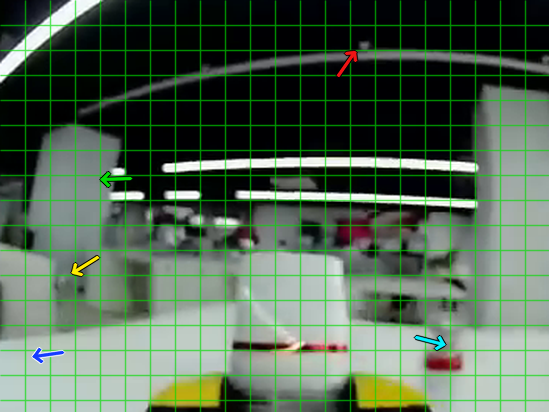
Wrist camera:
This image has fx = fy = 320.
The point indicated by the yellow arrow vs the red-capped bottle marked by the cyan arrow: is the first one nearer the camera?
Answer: No.
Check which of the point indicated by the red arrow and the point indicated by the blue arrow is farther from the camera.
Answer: The point indicated by the red arrow.
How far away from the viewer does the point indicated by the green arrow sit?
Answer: About 14.8 ft.
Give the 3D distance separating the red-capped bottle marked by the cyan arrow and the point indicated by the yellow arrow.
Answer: About 15.9 ft.
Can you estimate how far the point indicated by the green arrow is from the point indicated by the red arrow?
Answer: About 13.0 ft.
